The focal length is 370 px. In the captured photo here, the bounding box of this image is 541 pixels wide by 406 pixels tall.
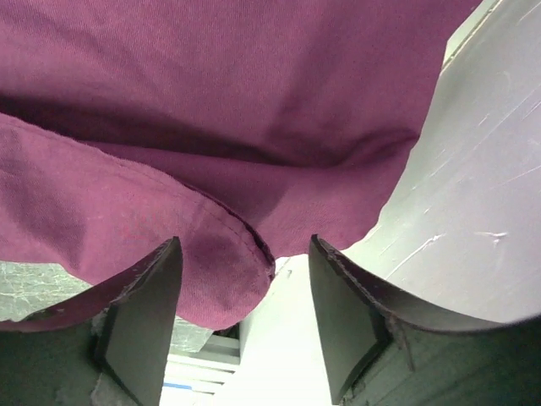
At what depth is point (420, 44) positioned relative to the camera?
151 millimetres

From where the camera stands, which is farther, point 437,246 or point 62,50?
point 437,246

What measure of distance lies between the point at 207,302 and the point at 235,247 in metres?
0.027

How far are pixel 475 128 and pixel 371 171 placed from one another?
52 mm

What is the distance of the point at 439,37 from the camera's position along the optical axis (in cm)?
15.0

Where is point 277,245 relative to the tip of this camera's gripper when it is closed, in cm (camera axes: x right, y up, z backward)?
(1.4, -0.4, -3.6)

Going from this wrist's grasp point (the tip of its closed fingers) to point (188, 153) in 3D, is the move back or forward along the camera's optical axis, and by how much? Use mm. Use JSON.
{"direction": "forward", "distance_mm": 25}

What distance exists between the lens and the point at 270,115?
0.165 meters

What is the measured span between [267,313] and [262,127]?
0.209 metres

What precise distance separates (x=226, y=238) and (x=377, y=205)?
8.1cm

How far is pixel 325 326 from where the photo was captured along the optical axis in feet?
0.390

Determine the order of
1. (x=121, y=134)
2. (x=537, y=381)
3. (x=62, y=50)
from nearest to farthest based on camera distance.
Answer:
1. (x=537, y=381)
2. (x=62, y=50)
3. (x=121, y=134)

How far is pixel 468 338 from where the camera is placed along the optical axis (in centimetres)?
4.4

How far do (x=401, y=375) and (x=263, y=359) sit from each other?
0.276 m

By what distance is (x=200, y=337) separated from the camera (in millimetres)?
311

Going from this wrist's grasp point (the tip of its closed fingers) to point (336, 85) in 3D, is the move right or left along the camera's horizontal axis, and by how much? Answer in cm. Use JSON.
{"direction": "right", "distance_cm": 3.9}

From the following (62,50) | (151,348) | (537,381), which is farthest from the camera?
(62,50)

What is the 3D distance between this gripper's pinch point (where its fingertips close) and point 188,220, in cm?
2.6

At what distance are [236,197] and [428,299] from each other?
0.335 feet

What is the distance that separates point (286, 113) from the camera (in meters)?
0.166

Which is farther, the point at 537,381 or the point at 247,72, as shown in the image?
the point at 247,72

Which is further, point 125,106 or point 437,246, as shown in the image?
point 437,246

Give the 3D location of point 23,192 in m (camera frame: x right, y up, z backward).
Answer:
(-0.110, 0.005, -0.155)

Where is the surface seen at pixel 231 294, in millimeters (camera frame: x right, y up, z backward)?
(-16, -37, -147)

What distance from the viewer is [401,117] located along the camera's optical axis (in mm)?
183

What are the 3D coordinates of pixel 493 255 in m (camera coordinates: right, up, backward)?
(0.090, -0.021, -0.152)

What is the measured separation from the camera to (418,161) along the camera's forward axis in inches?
8.11
